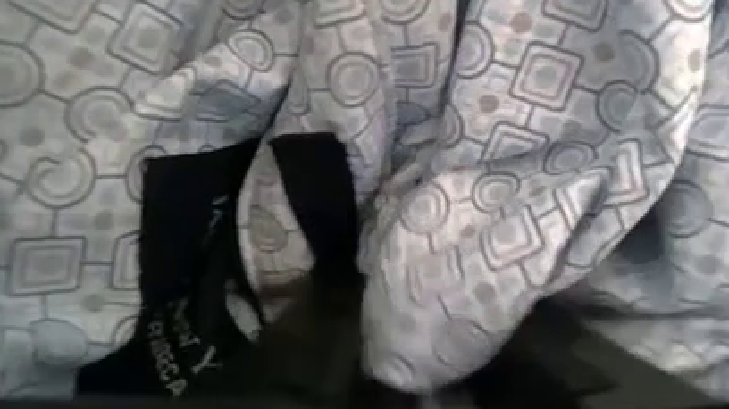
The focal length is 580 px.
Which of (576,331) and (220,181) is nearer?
(576,331)

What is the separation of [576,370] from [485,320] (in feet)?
0.045

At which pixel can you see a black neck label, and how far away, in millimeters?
(175, 309), 106 millimeters

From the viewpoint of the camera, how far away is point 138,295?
4.14 inches

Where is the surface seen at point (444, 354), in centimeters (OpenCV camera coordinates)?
(1.0, 2.0, 7.8)

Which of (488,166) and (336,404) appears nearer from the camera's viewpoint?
(336,404)

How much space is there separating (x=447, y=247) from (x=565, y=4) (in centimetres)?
4.1

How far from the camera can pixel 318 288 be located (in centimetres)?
8.7

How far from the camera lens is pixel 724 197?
8.9 cm

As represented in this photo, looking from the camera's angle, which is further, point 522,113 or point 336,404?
point 522,113

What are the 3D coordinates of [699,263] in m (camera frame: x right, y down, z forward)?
(0.051, 0.009, 0.089)

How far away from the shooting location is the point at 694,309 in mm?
93

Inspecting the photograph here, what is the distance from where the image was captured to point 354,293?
0.280 feet

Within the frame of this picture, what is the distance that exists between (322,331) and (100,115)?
2.37 inches

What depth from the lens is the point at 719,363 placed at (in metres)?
0.097

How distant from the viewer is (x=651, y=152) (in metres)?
0.082

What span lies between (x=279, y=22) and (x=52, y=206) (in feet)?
0.169

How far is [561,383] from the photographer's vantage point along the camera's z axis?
0.065m
